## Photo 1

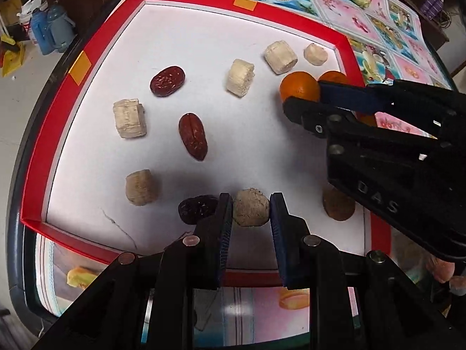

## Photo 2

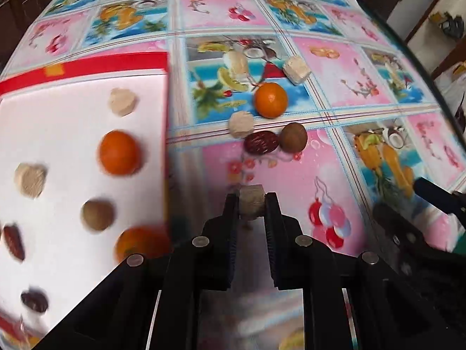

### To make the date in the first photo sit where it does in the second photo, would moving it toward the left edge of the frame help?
no

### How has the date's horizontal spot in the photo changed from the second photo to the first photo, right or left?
left

